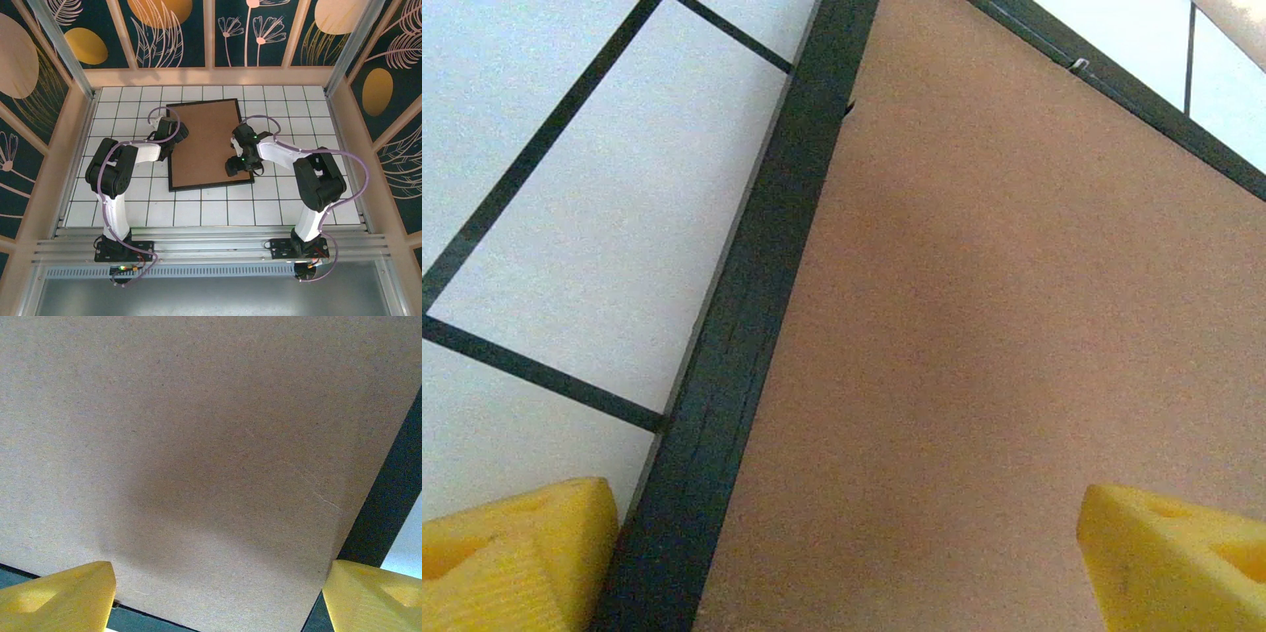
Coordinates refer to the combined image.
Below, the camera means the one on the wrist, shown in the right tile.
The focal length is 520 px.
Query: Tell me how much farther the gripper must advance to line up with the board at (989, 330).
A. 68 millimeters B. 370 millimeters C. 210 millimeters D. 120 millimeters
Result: A
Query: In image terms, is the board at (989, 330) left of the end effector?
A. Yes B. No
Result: B
